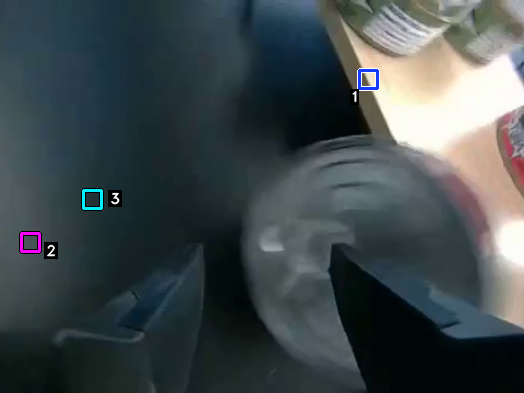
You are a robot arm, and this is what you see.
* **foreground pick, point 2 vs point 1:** point 2
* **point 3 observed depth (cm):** 15
